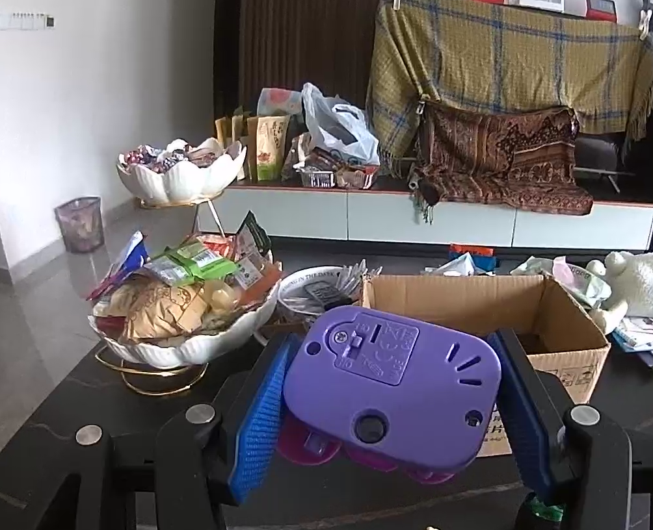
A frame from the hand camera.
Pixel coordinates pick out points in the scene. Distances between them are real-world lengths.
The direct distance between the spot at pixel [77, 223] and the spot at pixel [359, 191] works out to 161.3 centimeters.
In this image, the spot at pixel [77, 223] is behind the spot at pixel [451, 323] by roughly 149.2 centimeters.
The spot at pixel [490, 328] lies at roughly 44.7 centimeters from the camera.
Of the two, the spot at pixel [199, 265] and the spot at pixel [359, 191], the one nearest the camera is the spot at pixel [199, 265].
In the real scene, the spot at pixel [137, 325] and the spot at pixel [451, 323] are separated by 36.5 centimeters, point to point.
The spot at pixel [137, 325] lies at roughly 42.3 centimeters from the camera.
